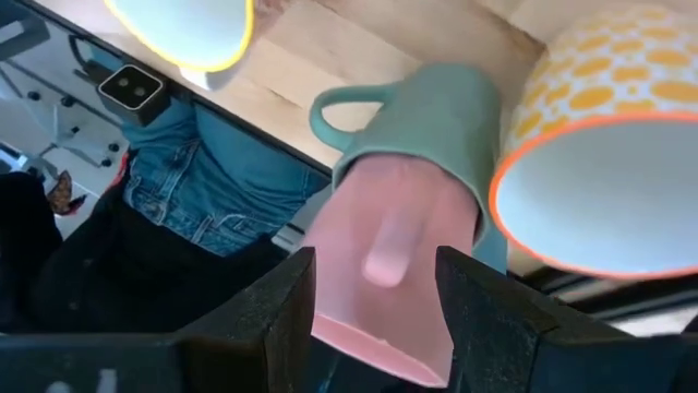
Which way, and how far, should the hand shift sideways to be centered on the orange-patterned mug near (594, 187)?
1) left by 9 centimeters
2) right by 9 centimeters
2
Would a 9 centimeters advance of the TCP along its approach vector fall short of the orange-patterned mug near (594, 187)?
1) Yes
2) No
2
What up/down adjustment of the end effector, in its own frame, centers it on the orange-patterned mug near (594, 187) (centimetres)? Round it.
Up by 1 centimeter.
